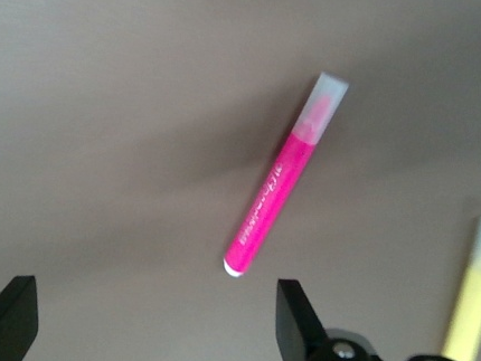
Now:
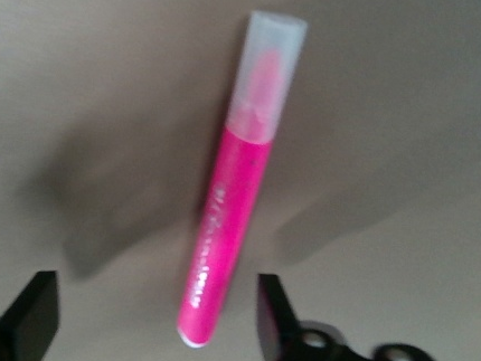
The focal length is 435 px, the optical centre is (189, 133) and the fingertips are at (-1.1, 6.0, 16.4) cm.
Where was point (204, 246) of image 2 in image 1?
[259, 202]
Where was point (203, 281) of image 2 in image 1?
[252, 226]
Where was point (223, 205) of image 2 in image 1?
[278, 177]
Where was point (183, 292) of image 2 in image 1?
[237, 232]
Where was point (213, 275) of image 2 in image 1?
[259, 224]
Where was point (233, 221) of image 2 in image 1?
[282, 188]
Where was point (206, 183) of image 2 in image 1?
[272, 162]
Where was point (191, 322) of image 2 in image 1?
[237, 255]
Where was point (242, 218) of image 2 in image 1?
[288, 187]
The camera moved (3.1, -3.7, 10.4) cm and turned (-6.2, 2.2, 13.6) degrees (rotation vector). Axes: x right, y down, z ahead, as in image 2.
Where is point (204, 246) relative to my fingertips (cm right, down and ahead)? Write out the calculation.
In image 1: (259, 202)
Lens distortion: small
Corrected for the turn = (259, 202) rotated by (6.2, -2.2, -13.6) degrees = (250, 138)
Parallax in y = 138 - 246 = -108 px
Pixels from centre = 138 - 133 = 5 px
Depth = (focal length * move down - pixels from centre * move ahead) / parallax = (435 * (-3.7) - 5 * 10.4) / (-108) = (-1609.5 - 52) / (-108) = -1661.5 / (-108) = 15.4 cm
Right of the camera = (x - centre x) * depth / focal length = (204 - 189) * 15.4 / 435 = 0.5 cm
Down from the camera = (y - centre y) * depth / focal length = (246 - 133) * 15.4 / 435 = 4.0 cm
From the fingertips = (right, down, depth) - fingertips = (0.5, 4.0, 15.4) - (-1.1, 6.0, 16.4) = (1.6, -2.0, -1.0) cm
Between the fingers? no
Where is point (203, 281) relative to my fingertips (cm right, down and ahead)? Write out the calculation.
In image 1: (252, 226)
Lens distortion: small
Corrected for the turn = (252, 226) rotated by (6.2, -2.2, -13.6) degrees = (249, 163)
Parallax in y = 163 - 281 = -118 px
Pixels from centre = 163 - 133 = 30 px
Depth = (focal length * move down - pixels from centre * move ahead) / parallax = (435 * (-3.7) - 30 * 10.4) / (-118) = (-1609.5 - 312) / (-118) = -1921.5 / (-118) = 16.3 cm
Right of the camera = (x - centre x) * depth / focal length = (203 - 189) * 16.3 / 435 = 0.5 cm
Down from the camera = (y - centre y) * depth / focal length = (281 - 133) * 16.3 / 435 = 5.5 cm
From the fingertips = (right, down, depth) - fingertips = (0.5, 5.5, 16.3) - (-1.1, 6.0, 16.4) = (1.6, -0.5, -0.1) cm
Between the fingers? yes
